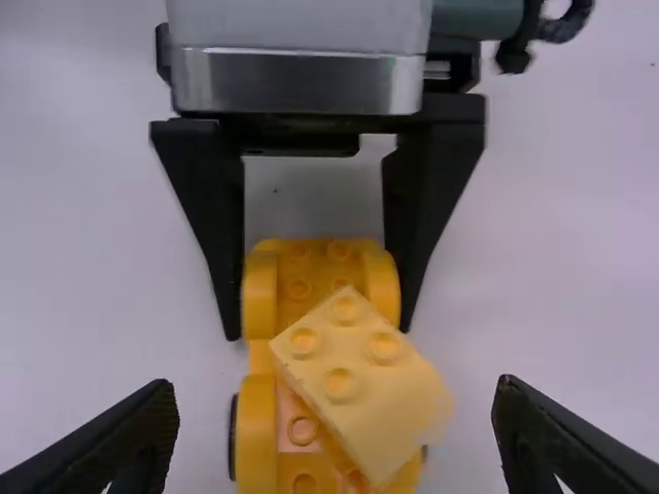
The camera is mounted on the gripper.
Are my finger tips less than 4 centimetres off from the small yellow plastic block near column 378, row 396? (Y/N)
Y
